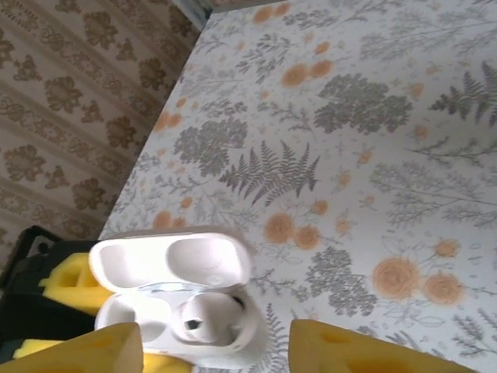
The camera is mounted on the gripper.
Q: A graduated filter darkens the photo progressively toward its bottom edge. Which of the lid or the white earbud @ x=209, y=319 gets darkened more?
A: the white earbud
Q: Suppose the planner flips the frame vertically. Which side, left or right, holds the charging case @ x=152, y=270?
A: left
